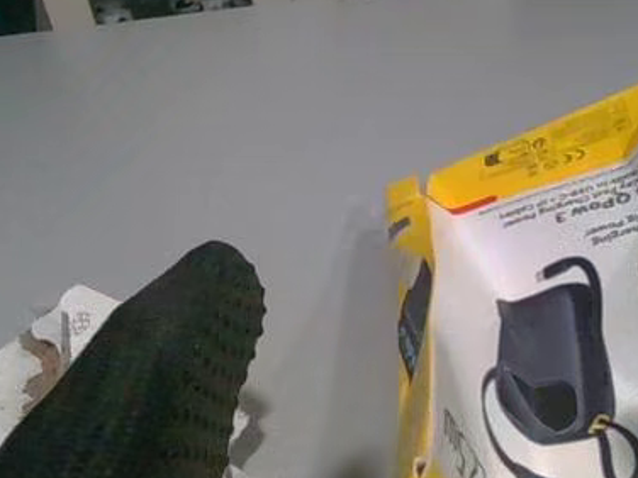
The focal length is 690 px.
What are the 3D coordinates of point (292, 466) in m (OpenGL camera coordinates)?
(-0.007, -0.061, -0.189)

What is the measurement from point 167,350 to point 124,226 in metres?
0.260

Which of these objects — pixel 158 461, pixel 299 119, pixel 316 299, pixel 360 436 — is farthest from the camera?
pixel 299 119

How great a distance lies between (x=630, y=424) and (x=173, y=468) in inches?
5.33

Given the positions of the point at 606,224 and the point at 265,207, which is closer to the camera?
the point at 606,224

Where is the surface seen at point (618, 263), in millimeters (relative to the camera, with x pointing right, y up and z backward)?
(91, -8, -202)

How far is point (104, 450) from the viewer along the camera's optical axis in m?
0.065

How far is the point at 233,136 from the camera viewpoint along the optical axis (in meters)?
0.405

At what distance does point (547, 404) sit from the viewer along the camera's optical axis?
0.179 m

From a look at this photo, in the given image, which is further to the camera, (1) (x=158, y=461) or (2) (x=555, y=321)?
(2) (x=555, y=321)

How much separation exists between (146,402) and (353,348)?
161mm

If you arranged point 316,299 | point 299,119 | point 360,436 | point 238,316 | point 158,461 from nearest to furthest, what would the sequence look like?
point 158,461 → point 238,316 → point 360,436 → point 316,299 → point 299,119

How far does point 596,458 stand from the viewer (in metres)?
0.165

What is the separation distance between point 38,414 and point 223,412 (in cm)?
2.5

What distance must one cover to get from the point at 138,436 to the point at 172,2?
1135 millimetres

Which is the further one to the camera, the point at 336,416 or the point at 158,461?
the point at 336,416

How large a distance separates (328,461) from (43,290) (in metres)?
0.154

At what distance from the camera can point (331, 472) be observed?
186mm

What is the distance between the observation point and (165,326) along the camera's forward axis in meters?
0.080

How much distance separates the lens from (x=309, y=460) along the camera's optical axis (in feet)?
0.625

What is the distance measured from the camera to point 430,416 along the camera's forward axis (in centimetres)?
13.9

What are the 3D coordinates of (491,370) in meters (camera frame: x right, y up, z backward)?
(0.046, -0.035, -0.182)

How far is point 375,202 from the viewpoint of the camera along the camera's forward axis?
12.22 inches
